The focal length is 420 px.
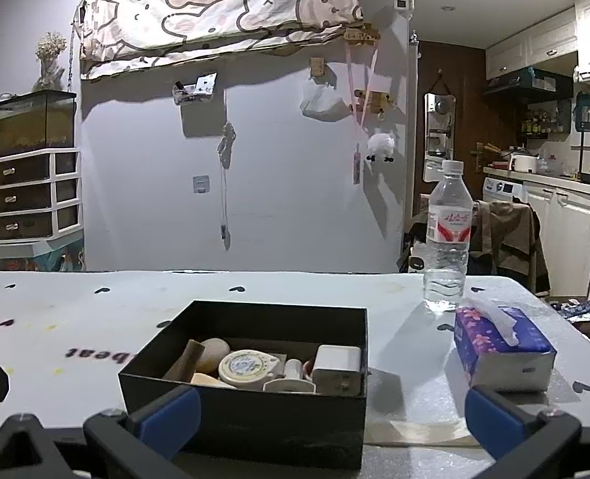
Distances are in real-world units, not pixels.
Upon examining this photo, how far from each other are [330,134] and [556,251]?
5.107 ft

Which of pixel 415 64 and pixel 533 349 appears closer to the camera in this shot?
pixel 533 349

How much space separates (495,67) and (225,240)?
108.97 inches

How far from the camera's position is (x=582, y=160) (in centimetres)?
228.8

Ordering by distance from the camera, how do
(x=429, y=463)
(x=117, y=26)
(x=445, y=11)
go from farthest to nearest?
(x=445, y=11), (x=117, y=26), (x=429, y=463)

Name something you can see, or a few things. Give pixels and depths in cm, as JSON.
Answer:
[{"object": "purple floral tissue pack", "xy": [501, 345], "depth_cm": 36.4}, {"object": "black box", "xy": [248, 415], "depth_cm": 28.2}]

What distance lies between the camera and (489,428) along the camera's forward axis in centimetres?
9.6

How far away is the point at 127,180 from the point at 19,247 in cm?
43.7

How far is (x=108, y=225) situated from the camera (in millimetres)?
1386

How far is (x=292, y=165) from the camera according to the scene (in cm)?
131.2

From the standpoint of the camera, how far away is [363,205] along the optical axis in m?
1.32

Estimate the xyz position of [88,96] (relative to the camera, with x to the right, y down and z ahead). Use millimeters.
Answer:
(-739, -521, 1297)

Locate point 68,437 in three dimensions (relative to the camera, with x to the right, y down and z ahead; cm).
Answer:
(-5.1, 4.2, 7.5)

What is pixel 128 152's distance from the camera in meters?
1.34

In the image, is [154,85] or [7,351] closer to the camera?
[7,351]

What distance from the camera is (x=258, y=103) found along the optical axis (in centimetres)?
127.8

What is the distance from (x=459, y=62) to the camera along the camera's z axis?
3.08m

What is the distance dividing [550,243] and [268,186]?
171.3cm
